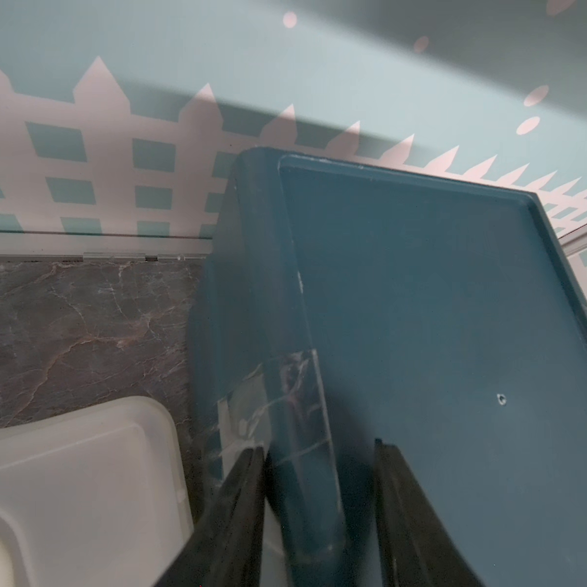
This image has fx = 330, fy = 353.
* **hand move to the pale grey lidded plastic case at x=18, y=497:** left by 0.118 m, down by 0.042 m, forward by 0.018 m
